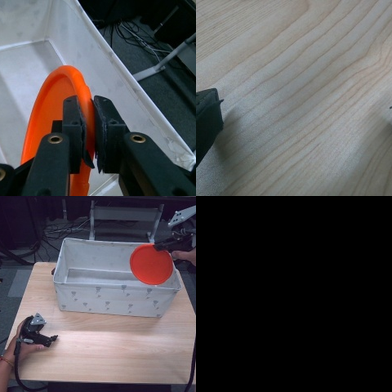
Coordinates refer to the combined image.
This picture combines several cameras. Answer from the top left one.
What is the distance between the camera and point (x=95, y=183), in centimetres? 42.0
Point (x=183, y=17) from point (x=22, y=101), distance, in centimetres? 183.9
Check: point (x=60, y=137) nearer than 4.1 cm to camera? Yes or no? No.
